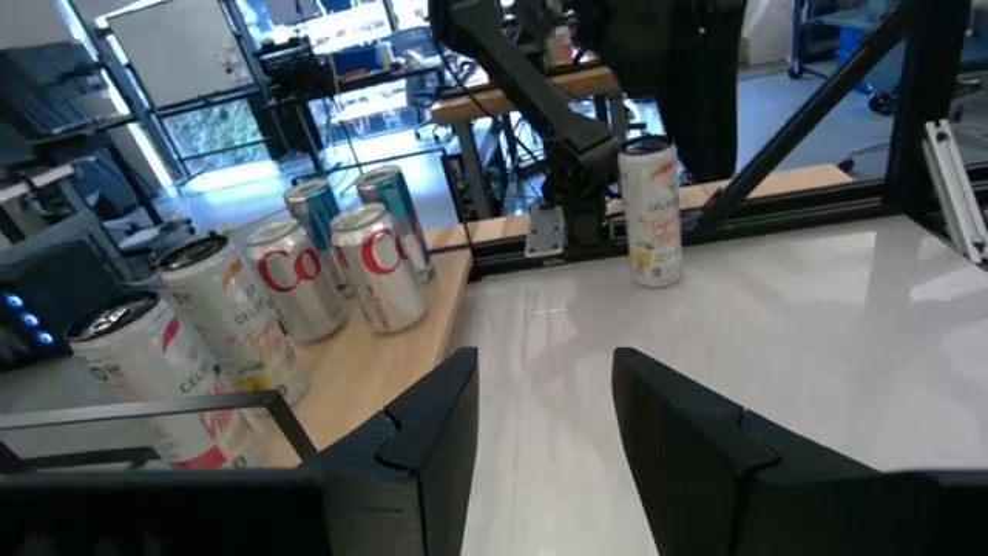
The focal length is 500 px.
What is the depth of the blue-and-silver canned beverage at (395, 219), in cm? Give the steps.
True size ≈ 13.6 cm
Opposite edges: (374, 171), (424, 282)
Size in pixels = √((424 - 374)² + (282 - 171)²) = 122 px
Depth = focal length · true size / size in pixels = 500 · 13.6 / 122 = 55.7 cm
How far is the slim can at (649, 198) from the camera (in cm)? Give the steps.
True size ≈ 15.7 cm
Opposite edges: (646, 136), (654, 286)
Size in pixels = √((654 - 646)² + (286 - 136)²) = 150 px
Depth = focal length · true size / size in pixels = 500 · 15.7 / 150 = 52.3 cm
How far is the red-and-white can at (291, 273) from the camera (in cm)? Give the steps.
True size ≈ 12.9 cm
Opposite edges: (266, 224), (325, 336)
Size in pixels = √((325 - 266)² + (336 - 224)²) = 127 px
Depth = focal length · true size / size in pixels = 500 · 12.9 / 127 = 50.8 cm
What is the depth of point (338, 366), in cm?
48.9
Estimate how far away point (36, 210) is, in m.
3.005
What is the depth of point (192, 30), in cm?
356.7
